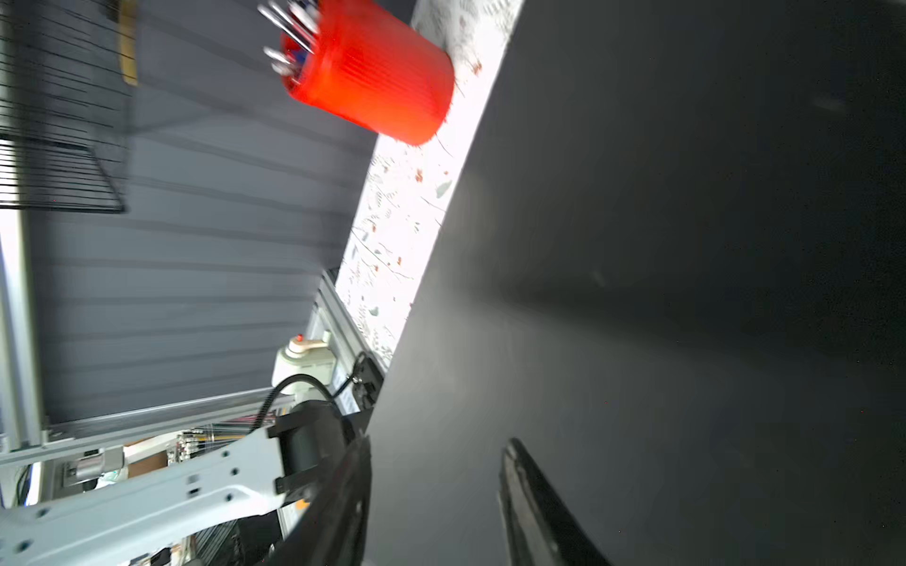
Please say whether the red cup lies to the right of the robot's hand. Answer yes or no. -> no
find the forward offset of the red cup from the fingertips along the gripper's pointing direction
Give it in inches. Number only. -> 11.2
Find the gripper-frame vertical offset from the pointing axis to the red cup. Give it in inches. -> up by 4.4
